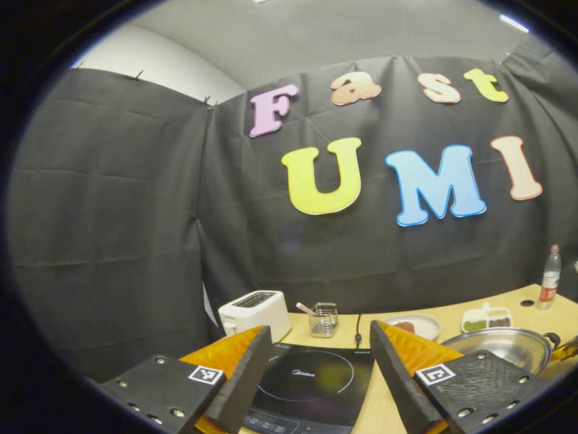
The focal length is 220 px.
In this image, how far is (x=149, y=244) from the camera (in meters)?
0.845

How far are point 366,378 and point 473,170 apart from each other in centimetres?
89.7

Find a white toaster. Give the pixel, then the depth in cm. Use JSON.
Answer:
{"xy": [255, 313], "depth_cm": 54.0}

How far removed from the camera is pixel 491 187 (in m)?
0.558

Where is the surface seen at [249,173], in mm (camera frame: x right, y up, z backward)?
(-206, 247, -1042)

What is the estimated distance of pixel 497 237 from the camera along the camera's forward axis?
0.541m

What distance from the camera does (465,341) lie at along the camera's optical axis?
25.9 centimetres

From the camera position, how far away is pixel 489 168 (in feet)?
1.840

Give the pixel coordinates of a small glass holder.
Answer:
(323, 320)

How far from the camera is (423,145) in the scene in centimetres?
70.4

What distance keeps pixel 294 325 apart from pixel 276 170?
0.766 metres

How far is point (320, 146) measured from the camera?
903mm

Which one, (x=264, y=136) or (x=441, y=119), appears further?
(x=264, y=136)

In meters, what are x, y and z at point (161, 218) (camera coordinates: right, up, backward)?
(-0.644, -0.006, -0.935)

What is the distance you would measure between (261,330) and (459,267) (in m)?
0.841

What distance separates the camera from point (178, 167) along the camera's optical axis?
1.080m

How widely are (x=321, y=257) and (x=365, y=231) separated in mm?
215

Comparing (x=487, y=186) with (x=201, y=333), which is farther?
(x=201, y=333)
